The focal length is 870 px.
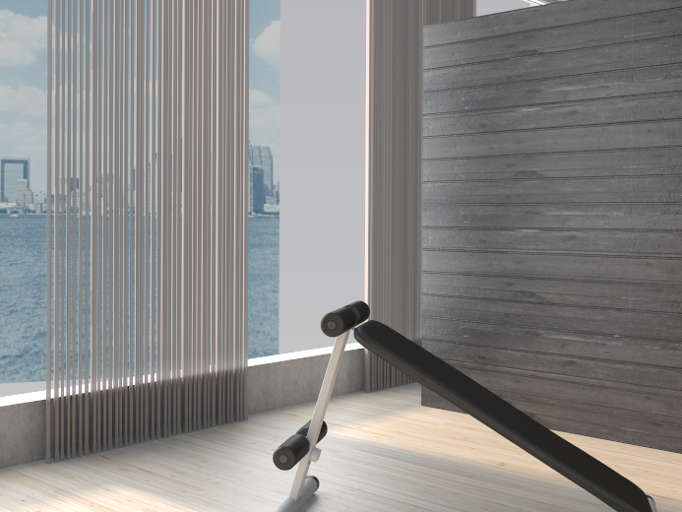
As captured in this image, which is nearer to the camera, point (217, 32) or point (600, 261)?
point (600, 261)

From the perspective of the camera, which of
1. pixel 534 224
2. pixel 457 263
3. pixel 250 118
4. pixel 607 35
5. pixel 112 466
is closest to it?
pixel 112 466

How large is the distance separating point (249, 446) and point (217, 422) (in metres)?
0.47

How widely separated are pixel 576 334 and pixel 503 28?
163 centimetres

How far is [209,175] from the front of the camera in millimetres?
4406

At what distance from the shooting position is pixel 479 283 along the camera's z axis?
465 cm

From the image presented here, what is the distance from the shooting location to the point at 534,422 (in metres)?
3.07

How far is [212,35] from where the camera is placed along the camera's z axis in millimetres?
4448

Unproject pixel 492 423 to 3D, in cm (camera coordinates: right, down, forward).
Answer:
(49, 54, 282)

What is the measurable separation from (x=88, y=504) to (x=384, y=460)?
1.24 meters

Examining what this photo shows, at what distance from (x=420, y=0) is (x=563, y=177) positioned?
189 cm

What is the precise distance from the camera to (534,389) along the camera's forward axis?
4426 millimetres

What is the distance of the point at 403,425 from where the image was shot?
4.48m

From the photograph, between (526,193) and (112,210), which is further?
(526,193)

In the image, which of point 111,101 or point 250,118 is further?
point 250,118

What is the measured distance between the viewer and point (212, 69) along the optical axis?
4.45 m

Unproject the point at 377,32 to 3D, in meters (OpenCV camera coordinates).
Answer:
(0.22, -1.36, 5.26)

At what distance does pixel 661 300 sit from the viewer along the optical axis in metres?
3.94

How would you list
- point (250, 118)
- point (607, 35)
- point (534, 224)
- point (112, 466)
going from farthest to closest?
point (250, 118)
point (534, 224)
point (607, 35)
point (112, 466)

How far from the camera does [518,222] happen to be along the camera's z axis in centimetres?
446

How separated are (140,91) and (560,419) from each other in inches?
102

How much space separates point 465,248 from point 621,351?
102cm

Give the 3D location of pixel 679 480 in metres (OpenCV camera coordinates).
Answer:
(1.38, 0.91, 3.51)
